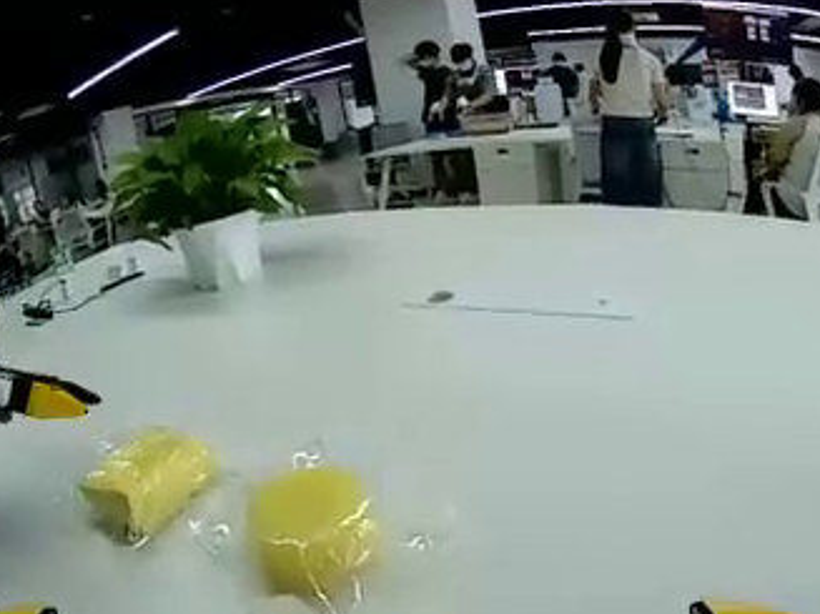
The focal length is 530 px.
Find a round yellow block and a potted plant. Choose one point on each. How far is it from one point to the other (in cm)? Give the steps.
Round yellow block: at (312, 527), depth ≈ 28.9 cm
Potted plant: at (201, 184), depth ≈ 78.1 cm
Gap across the image ≈ 47.1 cm
Depth gap = 78.1 − 28.9 = 49.2 cm
Straight-line distance = √(gap across the image² + depth gap²) = √(47.1² + 49.2²) = 68.1 cm
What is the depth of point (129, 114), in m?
5.714
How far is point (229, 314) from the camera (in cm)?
81.5
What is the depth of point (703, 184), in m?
2.459
